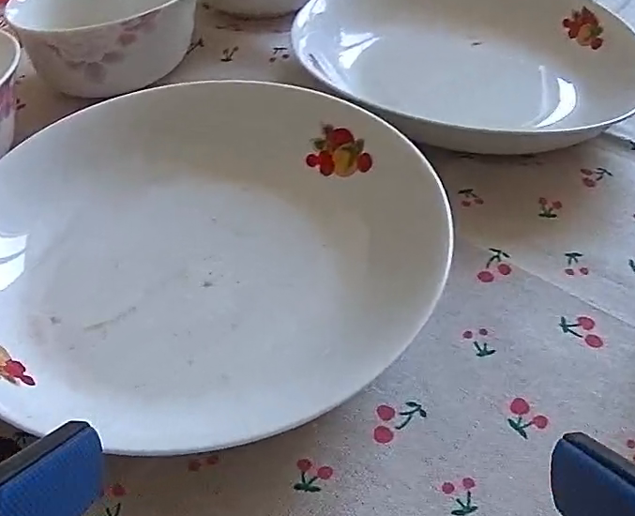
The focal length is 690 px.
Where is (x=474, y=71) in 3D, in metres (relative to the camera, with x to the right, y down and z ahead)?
(0.084, -0.101, 0.363)

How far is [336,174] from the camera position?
278mm

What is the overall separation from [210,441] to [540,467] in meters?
0.099

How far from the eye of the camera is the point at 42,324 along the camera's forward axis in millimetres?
236

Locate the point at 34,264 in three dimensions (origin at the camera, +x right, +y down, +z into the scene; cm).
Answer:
(-10.8, 0.2, 25.3)

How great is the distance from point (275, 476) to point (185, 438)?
1.22 inches

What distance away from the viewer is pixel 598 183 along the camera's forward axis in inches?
11.46

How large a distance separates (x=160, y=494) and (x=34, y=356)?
0.068 meters

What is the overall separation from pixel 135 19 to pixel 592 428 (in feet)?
0.853

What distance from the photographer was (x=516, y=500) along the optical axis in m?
0.190

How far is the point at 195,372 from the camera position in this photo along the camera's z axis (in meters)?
0.220

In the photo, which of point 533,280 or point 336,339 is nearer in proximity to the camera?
point 336,339

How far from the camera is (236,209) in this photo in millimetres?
276

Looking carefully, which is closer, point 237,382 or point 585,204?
point 237,382

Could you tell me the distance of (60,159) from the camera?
0.275 m

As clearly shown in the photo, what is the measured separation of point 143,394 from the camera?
8.43 inches

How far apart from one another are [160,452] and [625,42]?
310mm

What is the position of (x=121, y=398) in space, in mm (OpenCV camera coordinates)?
(-62, 44, 212)

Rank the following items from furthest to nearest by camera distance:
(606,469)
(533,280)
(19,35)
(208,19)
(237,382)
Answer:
(208,19) > (19,35) > (533,280) > (237,382) > (606,469)

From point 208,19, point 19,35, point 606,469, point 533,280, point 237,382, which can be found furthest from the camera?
point 208,19

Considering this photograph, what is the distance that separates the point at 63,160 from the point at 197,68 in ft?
0.398

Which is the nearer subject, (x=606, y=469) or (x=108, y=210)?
(x=606, y=469)

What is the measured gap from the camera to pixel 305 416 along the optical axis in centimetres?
17.4
